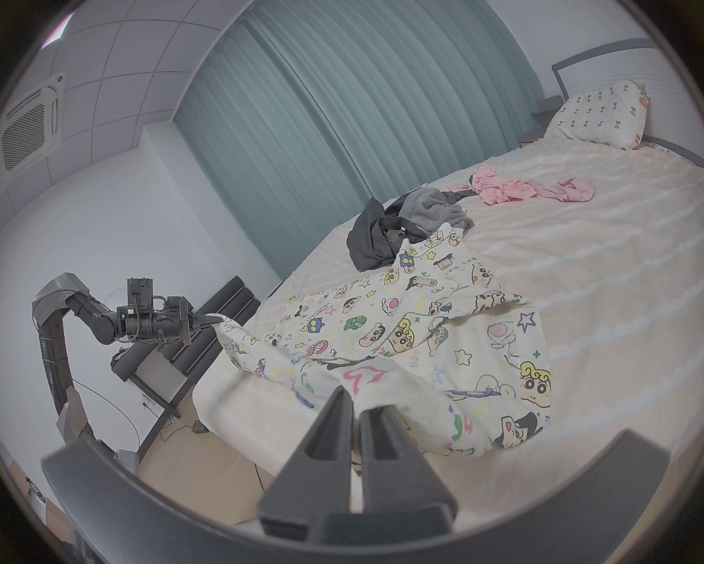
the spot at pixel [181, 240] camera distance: 170 centimetres.
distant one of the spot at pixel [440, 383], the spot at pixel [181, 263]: The spot at pixel [181, 263].
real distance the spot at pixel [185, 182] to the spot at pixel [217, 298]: 144 centimetres.
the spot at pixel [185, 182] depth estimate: 170 centimetres.
